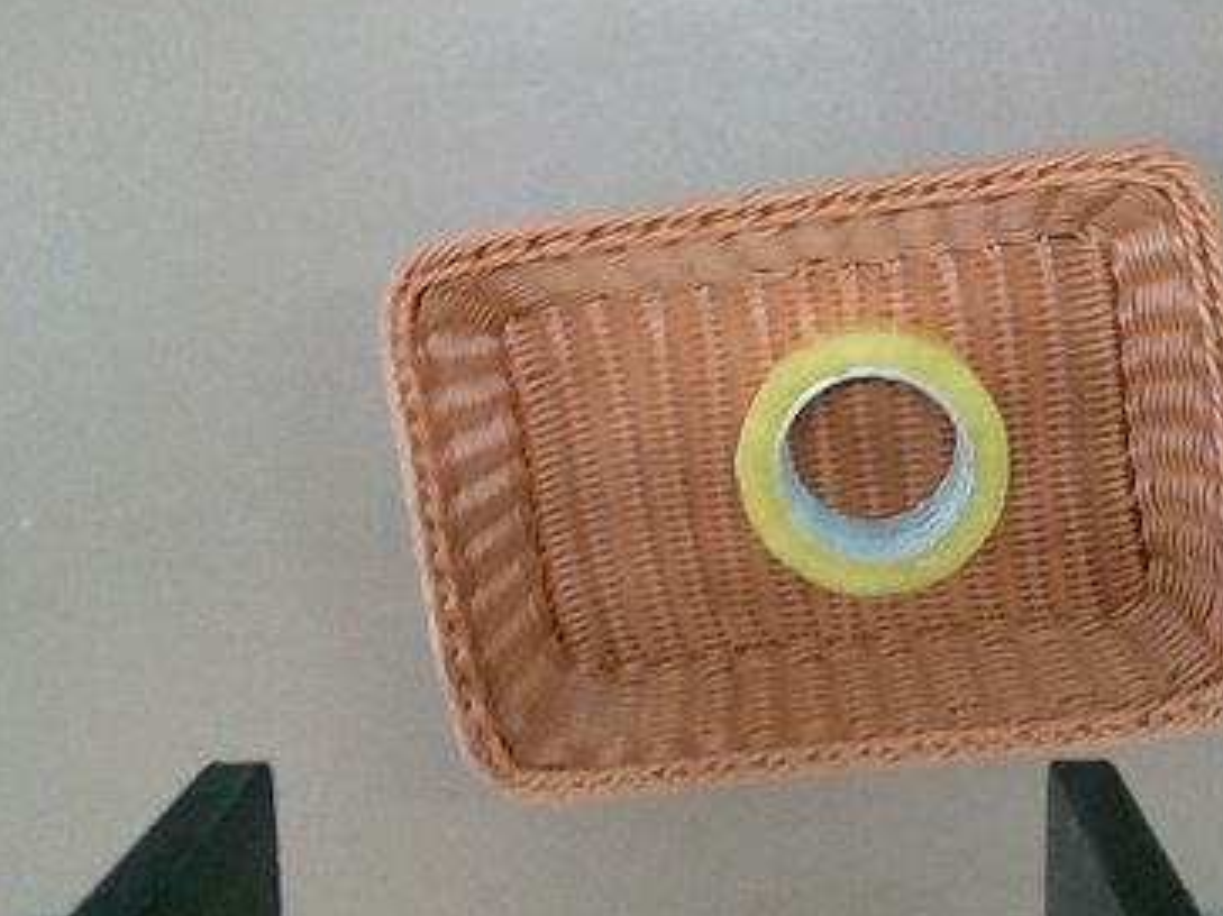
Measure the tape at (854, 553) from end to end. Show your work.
Physical span ≈ 11.4 cm
Edges: (870, 324), (870, 594)
Span in pixels = 594 - 324 = 270 px
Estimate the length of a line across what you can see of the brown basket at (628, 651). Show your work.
Physical span ≈ 23.8 cm
Edges: (795, 191), (860, 767)
Span in pixels = sqrt((860 - 795)^2 + (767 - 191)^2) = 580 px
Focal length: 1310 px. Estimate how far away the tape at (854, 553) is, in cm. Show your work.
Distance from the camera = focal length * physical span / span in pixels = 1310 * 11.4 / 270 = 55.3 cm
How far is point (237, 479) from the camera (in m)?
0.603
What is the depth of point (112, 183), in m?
0.594
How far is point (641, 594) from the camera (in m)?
0.600
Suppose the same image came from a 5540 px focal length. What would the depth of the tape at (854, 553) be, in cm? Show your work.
Distance from the camera = focal length * physical span / span in pixels = 5540 * 11.4 / 270 = 233.9 cm
